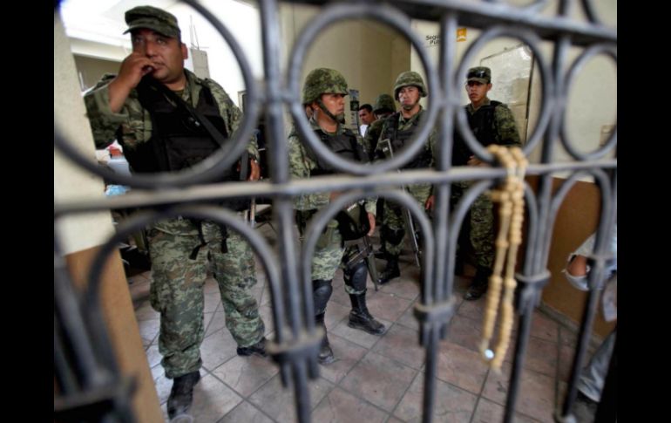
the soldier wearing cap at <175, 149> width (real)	52cm.
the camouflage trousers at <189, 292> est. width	47cm.
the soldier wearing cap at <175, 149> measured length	173cm.
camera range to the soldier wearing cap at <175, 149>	144cm.
